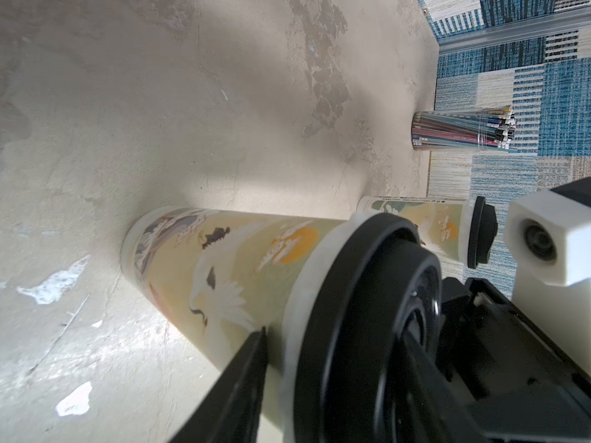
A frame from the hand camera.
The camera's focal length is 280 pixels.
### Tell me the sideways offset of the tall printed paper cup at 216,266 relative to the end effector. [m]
left: 0.046 m

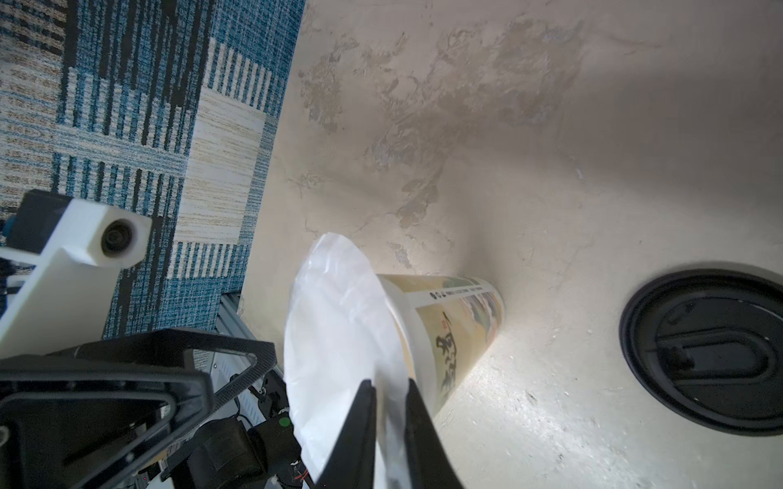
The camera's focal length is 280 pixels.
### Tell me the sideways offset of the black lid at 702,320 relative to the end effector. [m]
right: 0.189 m

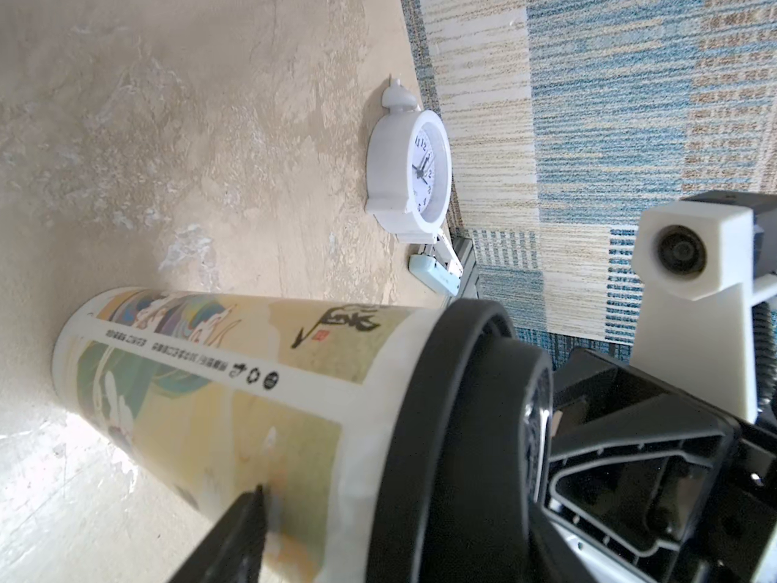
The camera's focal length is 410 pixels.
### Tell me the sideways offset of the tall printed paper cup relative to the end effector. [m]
left: 0.035 m

